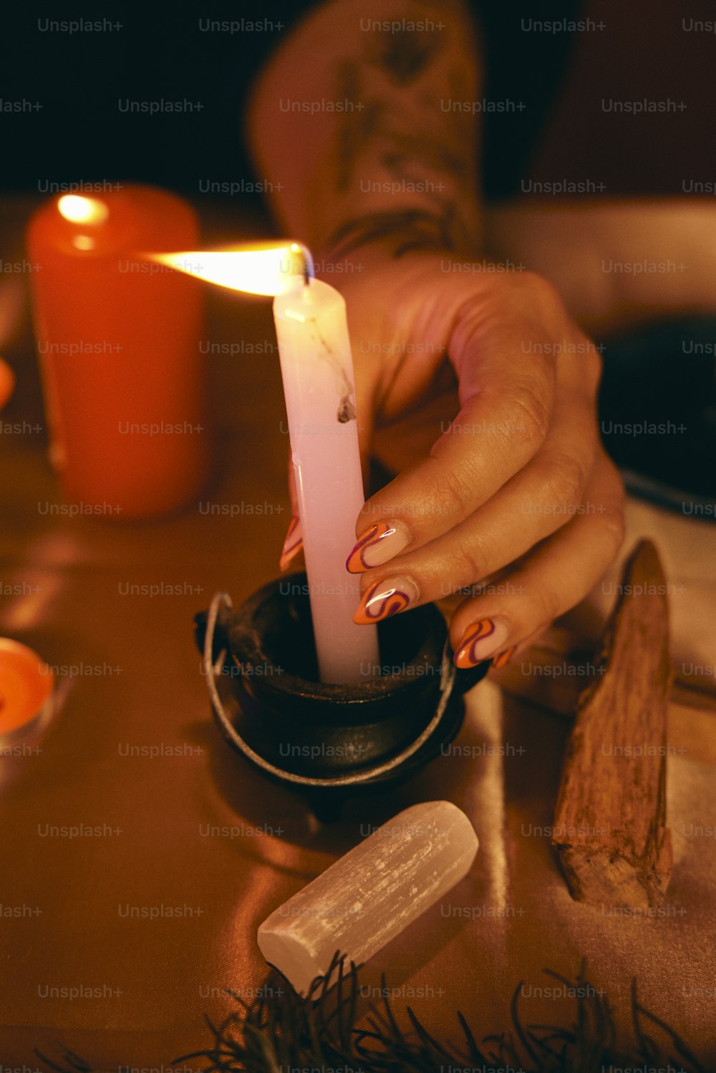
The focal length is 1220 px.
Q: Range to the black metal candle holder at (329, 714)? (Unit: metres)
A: 0.295 m
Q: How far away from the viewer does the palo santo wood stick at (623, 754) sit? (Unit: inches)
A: 12.7 in
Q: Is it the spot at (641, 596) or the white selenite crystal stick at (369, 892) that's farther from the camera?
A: the spot at (641, 596)
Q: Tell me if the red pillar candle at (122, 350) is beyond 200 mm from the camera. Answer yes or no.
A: yes
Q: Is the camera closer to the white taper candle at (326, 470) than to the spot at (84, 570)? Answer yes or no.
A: yes
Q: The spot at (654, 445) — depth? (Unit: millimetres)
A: 412 mm
